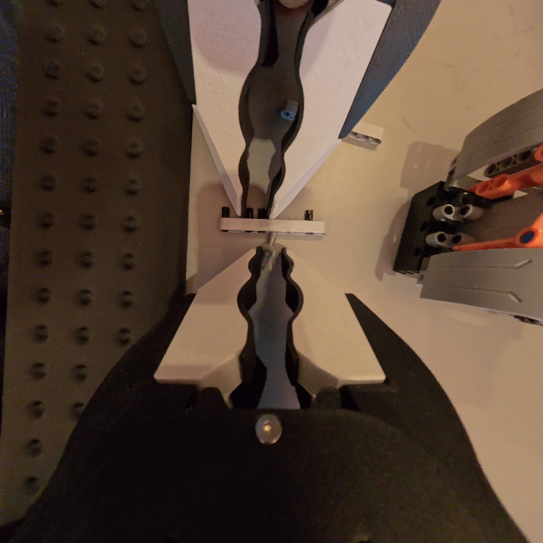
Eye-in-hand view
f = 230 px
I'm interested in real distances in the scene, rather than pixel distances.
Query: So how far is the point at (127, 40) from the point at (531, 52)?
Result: About 27.4 centimetres.
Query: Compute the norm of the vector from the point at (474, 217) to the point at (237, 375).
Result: About 14.2 centimetres.
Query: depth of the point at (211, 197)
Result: About 15.5 centimetres.
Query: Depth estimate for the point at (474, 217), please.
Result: About 12.1 centimetres.
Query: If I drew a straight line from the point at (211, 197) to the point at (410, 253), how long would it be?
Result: About 13.5 centimetres.
